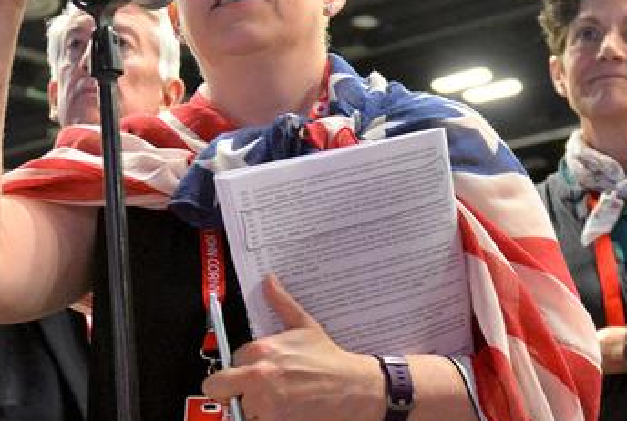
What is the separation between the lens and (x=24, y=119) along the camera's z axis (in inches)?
331

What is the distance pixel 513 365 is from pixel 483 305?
0.06m

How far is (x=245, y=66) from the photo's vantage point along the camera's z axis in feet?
4.95

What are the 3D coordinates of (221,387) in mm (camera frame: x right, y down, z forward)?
(-80, 155, 1183)

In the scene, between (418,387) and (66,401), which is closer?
(418,387)

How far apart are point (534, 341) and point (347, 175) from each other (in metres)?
0.25

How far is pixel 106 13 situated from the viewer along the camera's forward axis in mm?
1203

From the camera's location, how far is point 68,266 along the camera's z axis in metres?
1.41

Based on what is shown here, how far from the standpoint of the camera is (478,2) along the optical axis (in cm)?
721

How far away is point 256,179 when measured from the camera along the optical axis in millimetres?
1256

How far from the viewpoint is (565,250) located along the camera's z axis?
2349 mm

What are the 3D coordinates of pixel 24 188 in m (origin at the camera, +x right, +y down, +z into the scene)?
(-0.30, -0.02, 1.38)

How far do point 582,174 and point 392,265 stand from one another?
1202mm

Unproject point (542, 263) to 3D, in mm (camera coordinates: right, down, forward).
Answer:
(227, 53, 1370)

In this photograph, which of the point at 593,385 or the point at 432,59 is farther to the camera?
the point at 432,59

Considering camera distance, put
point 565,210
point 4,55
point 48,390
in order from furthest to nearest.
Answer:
point 565,210 > point 48,390 > point 4,55

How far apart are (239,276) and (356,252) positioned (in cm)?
11

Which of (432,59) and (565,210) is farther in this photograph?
(432,59)

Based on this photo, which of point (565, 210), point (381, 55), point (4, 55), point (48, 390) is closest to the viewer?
point (4, 55)

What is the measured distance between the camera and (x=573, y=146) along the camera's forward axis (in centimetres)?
252

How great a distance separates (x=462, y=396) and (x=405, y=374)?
0.06 m

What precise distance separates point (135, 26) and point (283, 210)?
50.1 inches

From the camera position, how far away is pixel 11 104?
801 centimetres
